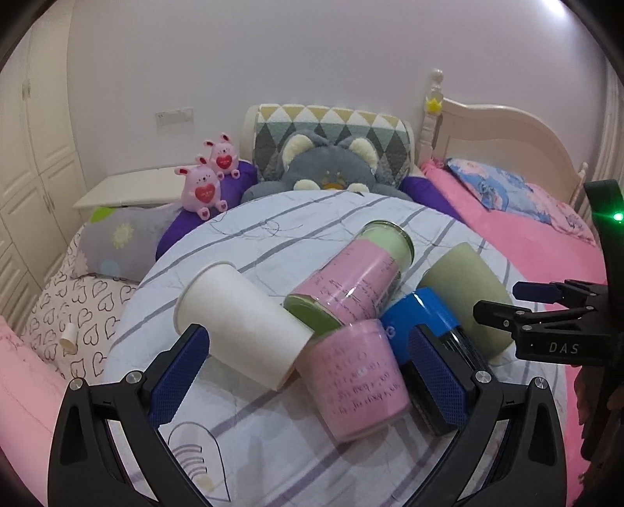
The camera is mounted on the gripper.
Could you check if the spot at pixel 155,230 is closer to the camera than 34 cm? no
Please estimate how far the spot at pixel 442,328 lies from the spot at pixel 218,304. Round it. roughly 16 cm
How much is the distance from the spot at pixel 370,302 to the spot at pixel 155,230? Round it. roughly 84 cm
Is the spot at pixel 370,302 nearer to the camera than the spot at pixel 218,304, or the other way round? the spot at pixel 218,304
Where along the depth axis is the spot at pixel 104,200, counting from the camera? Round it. roughly 89 cm
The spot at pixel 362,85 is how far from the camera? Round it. roughly 88 cm
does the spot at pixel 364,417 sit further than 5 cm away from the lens yes
